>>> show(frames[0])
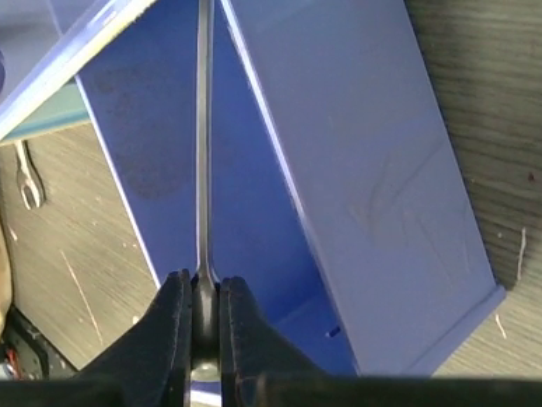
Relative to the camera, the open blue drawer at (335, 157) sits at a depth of 0.134 m.
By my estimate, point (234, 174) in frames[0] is 0.198 m from the camera.
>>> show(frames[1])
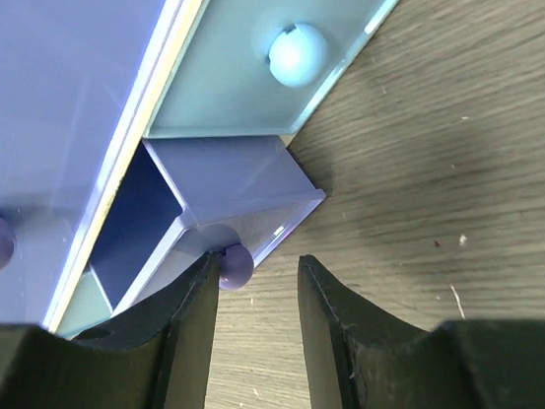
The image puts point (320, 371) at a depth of 0.087 m.
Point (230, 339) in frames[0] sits 0.094 m from the camera.
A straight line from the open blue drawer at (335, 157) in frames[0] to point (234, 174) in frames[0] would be 0.070 m long.
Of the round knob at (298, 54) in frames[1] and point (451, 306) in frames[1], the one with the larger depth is point (451, 306) in frames[1].
